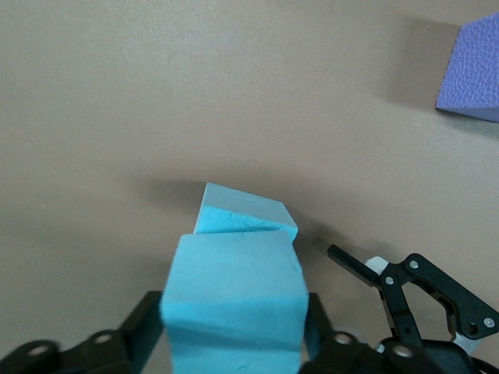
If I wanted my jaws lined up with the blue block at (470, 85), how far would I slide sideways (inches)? Right by 6.2 inches.
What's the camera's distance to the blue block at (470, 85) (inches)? ~8.0 inches.
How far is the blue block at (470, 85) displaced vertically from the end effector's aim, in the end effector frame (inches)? Up by 5.1 inches.
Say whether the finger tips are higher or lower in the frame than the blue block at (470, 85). Lower.
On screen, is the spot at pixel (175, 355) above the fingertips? No.
